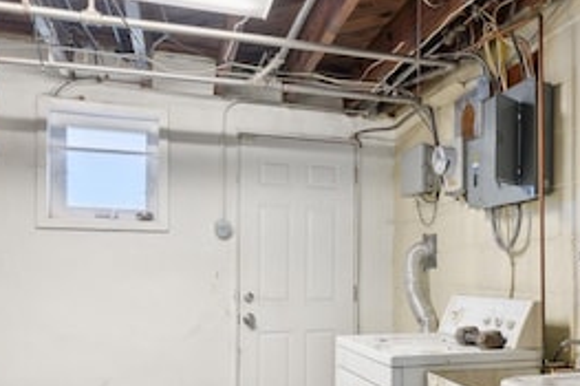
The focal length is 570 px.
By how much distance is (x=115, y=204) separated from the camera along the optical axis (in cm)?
363

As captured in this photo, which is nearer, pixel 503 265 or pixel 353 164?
pixel 503 265

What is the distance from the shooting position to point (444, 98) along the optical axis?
10.6 feet

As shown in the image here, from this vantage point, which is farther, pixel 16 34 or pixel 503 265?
pixel 16 34

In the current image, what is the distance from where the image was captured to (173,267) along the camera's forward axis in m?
3.63

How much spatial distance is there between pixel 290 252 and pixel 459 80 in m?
1.53

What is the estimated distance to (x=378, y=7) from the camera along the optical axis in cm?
302

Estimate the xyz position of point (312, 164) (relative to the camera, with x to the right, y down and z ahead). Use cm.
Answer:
(18, -17, 388)

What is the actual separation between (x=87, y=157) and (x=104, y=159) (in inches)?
3.6

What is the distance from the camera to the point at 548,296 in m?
2.11

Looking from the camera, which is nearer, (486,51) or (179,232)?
(486,51)

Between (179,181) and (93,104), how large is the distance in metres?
0.62

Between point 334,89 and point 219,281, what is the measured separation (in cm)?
138

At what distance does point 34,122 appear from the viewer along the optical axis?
360 cm

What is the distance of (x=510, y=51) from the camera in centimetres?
254

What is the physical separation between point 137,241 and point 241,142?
88 centimetres

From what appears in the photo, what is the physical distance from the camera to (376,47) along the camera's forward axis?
3425mm

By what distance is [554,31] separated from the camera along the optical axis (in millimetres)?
2224

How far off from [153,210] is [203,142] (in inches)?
20.6

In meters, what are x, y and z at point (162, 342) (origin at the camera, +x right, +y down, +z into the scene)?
(-0.75, 0.94, 3.56)

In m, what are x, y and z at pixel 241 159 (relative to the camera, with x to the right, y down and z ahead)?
(-0.27, -0.18, 3.78)
